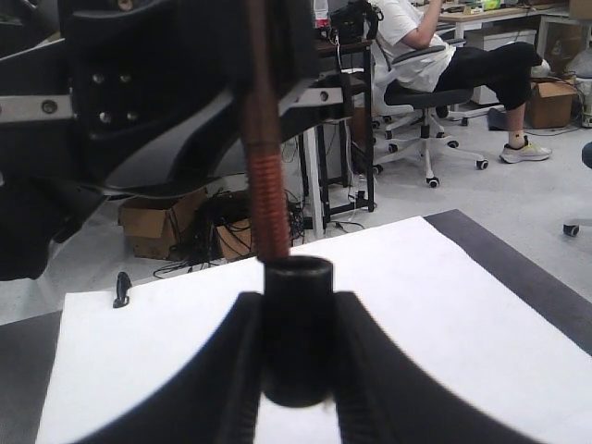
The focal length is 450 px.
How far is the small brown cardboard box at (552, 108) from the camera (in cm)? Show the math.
Physical span ≈ 28.7 cm
Edge pixels: (552, 80), (552, 127)
Apparent span = 127 − 80 = 47 px
Depth = focal length × physical span / apparent span = 450 × 28.7 / 47 = 274.8 cm
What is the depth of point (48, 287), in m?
1.962
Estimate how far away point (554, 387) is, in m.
0.476
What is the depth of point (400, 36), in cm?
218.3
